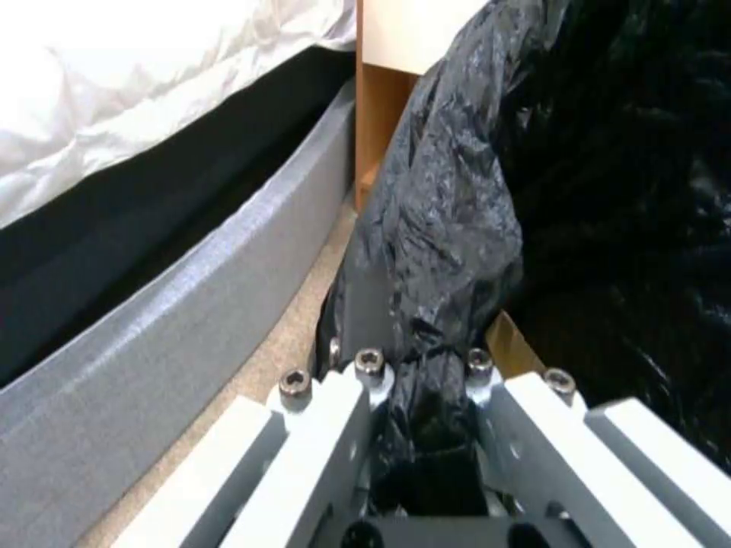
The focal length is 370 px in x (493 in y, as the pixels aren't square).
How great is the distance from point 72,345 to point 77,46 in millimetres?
237

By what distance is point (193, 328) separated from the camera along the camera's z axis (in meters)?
0.504

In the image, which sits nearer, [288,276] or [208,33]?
[208,33]

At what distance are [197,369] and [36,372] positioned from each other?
18.4 cm

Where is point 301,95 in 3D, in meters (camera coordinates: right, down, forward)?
(-0.115, -0.244, 0.672)

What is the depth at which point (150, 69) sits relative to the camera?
0.384 metres

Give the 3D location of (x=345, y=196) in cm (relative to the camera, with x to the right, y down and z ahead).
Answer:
(-4.7, -14.0, 89.8)

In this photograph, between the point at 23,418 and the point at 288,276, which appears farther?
the point at 288,276

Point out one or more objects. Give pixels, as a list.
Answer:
- crinkly black bag (456, 228)

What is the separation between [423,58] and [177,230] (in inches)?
18.94

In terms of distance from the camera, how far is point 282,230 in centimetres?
62.7

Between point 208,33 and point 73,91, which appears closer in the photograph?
point 73,91

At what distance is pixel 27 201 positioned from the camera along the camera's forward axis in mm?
319

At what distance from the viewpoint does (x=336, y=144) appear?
77.2 cm

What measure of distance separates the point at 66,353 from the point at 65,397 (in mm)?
36

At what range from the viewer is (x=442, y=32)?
0.653m

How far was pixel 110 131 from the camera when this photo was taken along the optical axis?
0.367m

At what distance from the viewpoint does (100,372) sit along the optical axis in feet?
1.352
